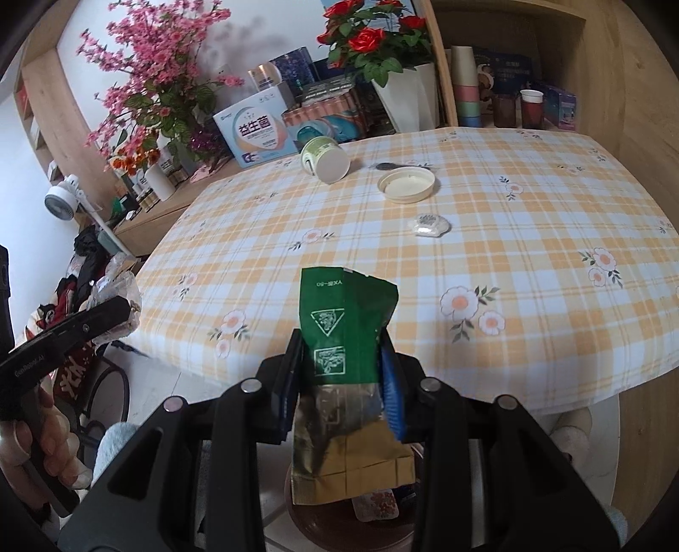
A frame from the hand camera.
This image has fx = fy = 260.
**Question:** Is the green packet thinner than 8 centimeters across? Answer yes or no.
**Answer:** Yes.

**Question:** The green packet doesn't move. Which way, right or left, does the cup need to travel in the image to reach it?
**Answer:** Left.

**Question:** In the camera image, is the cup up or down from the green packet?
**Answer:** Up.

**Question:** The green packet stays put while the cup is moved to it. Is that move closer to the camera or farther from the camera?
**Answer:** Closer.

